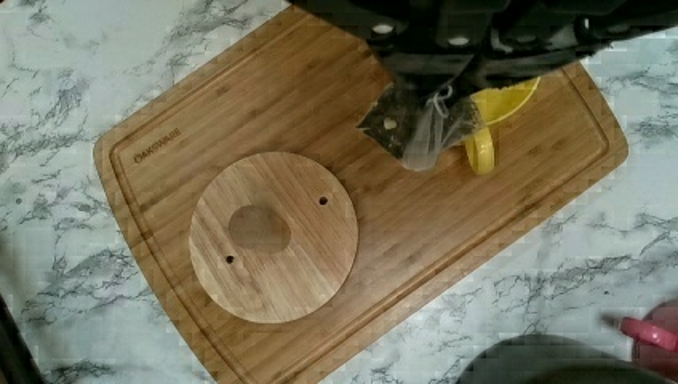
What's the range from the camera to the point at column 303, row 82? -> Approx. 45.7 cm.
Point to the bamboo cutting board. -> column 240, row 103
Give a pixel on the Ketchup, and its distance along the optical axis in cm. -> This photo doesn't show any Ketchup.
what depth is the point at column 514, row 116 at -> Approx. 43.4 cm.
